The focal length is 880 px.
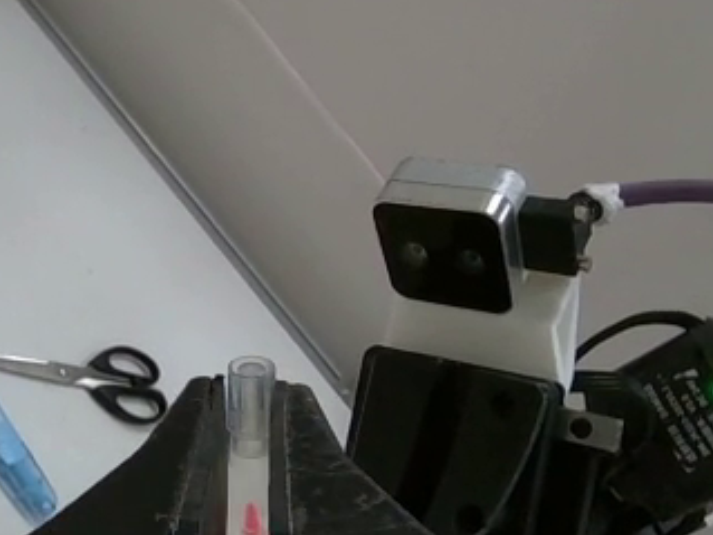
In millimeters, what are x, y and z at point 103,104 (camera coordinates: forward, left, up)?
(834, 245, 157)

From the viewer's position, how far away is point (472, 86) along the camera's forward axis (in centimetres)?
80.4

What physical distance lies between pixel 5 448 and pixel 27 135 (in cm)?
30.9

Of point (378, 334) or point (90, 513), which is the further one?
point (378, 334)

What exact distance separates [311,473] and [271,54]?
0.79 meters

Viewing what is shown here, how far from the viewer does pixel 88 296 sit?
0.66m

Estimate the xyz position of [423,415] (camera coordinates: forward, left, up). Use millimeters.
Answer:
(249, -19, -42)

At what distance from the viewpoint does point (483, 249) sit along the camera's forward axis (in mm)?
256

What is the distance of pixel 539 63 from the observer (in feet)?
2.57

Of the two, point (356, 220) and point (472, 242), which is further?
point (356, 220)

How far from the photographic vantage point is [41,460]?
1.757 feet

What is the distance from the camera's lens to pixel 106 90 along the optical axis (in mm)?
859

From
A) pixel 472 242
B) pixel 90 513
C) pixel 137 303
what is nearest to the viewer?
pixel 90 513

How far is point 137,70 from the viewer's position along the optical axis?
0.89 metres

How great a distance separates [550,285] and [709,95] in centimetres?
56.1

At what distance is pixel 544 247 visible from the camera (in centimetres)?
26.0

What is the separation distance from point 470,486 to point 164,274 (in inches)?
21.83

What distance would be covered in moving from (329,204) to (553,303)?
0.62 meters

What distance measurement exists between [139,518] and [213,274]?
73.3 centimetres

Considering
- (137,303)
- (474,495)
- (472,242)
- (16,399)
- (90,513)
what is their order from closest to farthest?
(90,513), (474,495), (472,242), (16,399), (137,303)

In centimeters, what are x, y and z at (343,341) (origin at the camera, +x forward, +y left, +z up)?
(91.9, 1.6, -7.8)

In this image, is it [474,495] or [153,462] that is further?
[474,495]

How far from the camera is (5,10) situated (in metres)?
0.80
